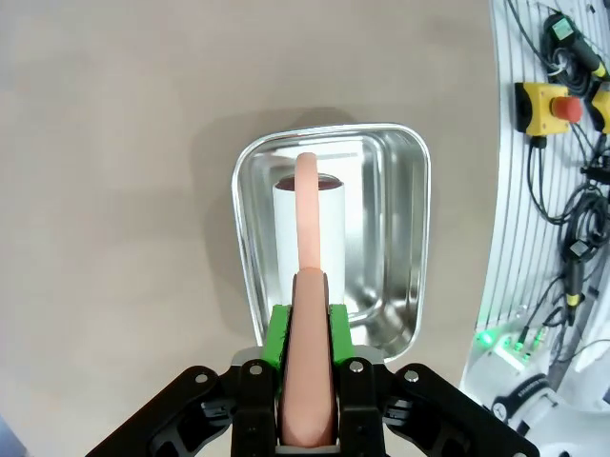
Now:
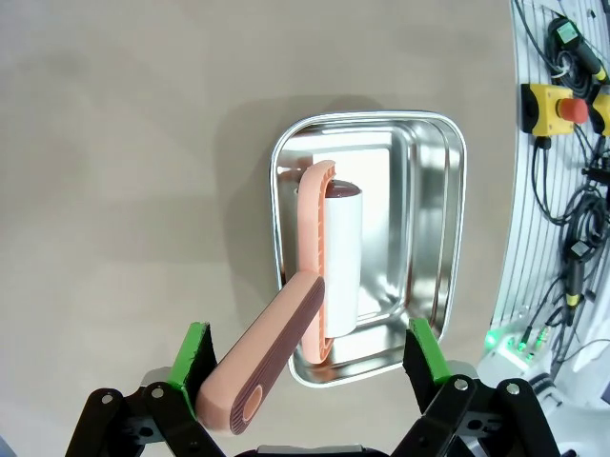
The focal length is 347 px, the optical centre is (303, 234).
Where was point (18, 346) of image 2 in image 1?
[24, 339]
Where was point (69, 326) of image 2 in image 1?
[69, 321]
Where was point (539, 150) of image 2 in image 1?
[535, 150]
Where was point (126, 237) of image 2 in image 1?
[118, 241]
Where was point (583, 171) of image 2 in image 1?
[582, 170]
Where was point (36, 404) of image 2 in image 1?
[41, 393]
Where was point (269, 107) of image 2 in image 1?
[242, 121]
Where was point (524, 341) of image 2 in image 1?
[521, 341]
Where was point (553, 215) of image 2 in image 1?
[550, 215]
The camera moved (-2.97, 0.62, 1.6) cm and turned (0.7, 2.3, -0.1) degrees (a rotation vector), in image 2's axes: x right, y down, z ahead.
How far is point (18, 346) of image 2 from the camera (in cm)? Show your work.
Same point in image 1: (24, 339)
Lens distortion: too large to triangulate
Depth by eye ≈ 21.5 cm
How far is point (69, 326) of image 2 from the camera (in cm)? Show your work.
Same point in image 1: (69, 321)
Lens distortion: too large to triangulate
Depth by eye ≈ 22.4 cm
